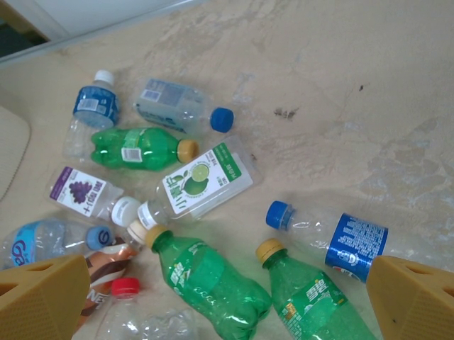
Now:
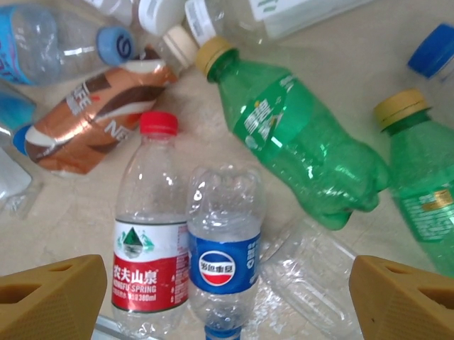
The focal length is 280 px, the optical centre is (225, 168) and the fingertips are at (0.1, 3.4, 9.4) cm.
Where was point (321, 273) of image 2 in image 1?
out of view
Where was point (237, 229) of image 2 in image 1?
out of view
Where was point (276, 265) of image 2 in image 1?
out of view
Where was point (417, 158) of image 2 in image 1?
[280, 282]
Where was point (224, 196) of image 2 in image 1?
[161, 334]
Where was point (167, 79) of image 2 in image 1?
[130, 254]
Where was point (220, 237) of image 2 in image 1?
out of view
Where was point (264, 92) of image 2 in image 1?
[179, 257]
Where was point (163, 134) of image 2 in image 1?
[128, 294]
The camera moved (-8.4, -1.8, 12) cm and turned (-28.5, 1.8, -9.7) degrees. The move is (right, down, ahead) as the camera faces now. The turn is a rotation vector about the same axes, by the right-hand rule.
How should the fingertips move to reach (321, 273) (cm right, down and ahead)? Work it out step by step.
Same point in image 1: out of view, so can't triangulate
Depth ≈ 19.3 cm
Right of the camera = (x − centre x) × depth ÷ focal length = (321 − 225) × 19.3 ÷ 280 = 6.6 cm
Down from the camera = (y − centre y) × depth ÷ focal length = (273 − 168) × 19.3 ÷ 280 = 7.2 cm
From the fingertips = (right, down, depth) − fingertips = (6.6, 7.2, 19.3) − (0.1, 3.4, 9.4) = (6.5, 3.8, 9.9) cm
Between the fingers? no
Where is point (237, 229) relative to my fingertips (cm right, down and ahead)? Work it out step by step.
Same point in image 1: out of view, so can't triangulate
Depth ≈ 19.2 cm
Right of the camera = (x − centre x) × depth ÷ focal length = (237 − 225) × 19.2 ÷ 280 = 0.8 cm
Down from the camera = (y − centre y) × depth ÷ focal length = (229 − 168) × 19.2 ÷ 280 = 4.2 cm
From the fingertips = (right, down, depth) − fingertips = (0.8, 4.2, 19.2) − (0.1, 3.4, 9.4) = (0.7, 0.8, 9.8) cm
Between the fingers? no
